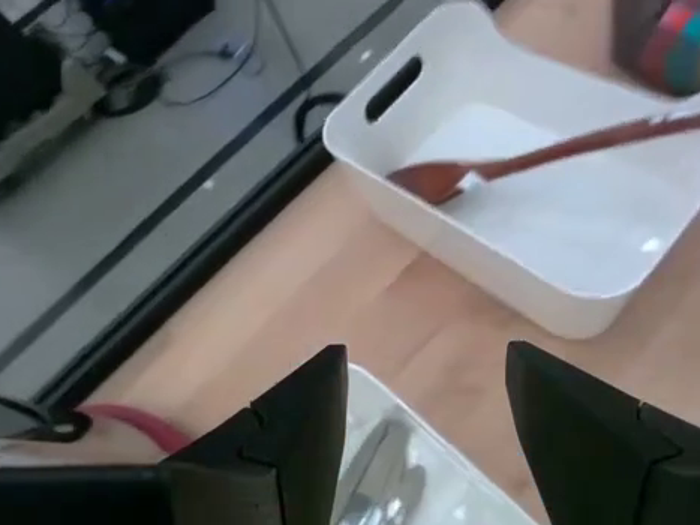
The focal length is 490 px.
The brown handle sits 20.1 centimeters from the gripper's fingertips.
